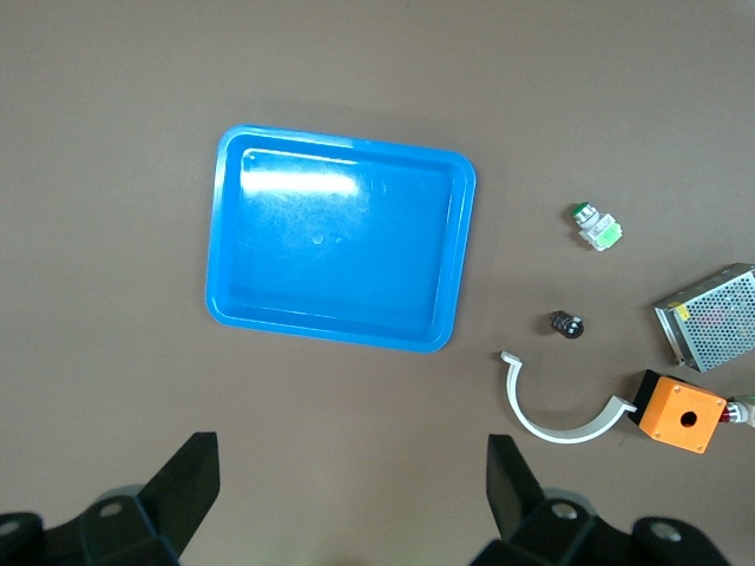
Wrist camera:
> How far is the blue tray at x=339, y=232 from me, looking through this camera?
61.9 centimetres
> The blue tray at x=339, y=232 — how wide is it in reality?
33.0 centimetres
